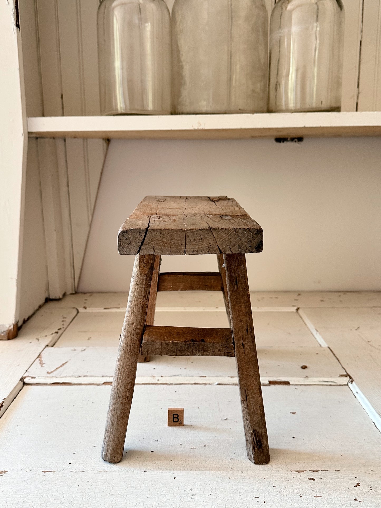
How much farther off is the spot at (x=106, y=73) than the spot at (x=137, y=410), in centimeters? 25.9 centimetres
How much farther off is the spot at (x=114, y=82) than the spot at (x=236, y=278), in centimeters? 34.4 centimetres
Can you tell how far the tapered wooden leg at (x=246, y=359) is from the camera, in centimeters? 73.5 centimetres
